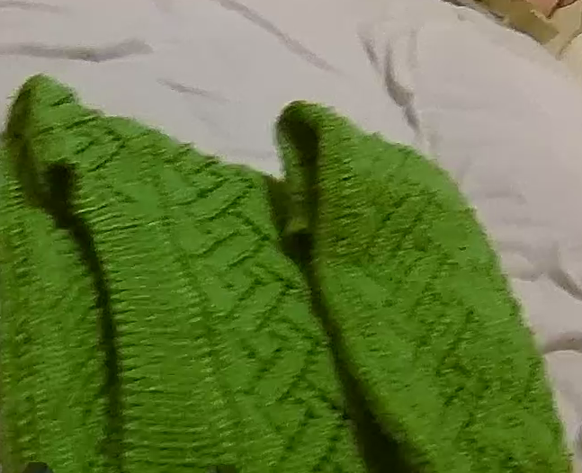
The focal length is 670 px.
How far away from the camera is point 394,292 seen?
0.971 feet

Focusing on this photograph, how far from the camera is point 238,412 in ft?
0.716

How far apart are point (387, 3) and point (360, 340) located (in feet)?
3.130

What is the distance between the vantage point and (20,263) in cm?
22.6

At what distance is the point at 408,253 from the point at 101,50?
320 mm

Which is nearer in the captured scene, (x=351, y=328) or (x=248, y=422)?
(x=248, y=422)

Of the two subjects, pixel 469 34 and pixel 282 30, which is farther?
pixel 469 34

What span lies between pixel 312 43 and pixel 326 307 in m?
0.574

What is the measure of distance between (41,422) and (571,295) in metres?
0.554

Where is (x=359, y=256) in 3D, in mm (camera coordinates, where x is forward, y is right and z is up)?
(305, 31, -9)

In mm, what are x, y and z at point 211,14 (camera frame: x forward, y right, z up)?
(703, -78, 244)

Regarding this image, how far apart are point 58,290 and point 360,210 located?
0.148 metres

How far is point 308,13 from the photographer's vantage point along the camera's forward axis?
35.44 inches

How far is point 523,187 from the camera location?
694mm

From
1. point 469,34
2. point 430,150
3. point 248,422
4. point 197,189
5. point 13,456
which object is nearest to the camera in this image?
point 13,456

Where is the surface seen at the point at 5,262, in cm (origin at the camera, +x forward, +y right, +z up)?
(22.7, -10.3, -0.8)

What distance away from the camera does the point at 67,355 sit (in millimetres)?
206

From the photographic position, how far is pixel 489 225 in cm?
64.4

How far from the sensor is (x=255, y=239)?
300 millimetres

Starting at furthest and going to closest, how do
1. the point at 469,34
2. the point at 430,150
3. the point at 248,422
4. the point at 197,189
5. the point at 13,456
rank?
the point at 469,34 → the point at 430,150 → the point at 197,189 → the point at 248,422 → the point at 13,456

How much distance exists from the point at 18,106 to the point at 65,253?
0.303 feet

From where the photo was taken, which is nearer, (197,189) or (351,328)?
(351,328)

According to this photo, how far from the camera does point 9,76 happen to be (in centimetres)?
38.3
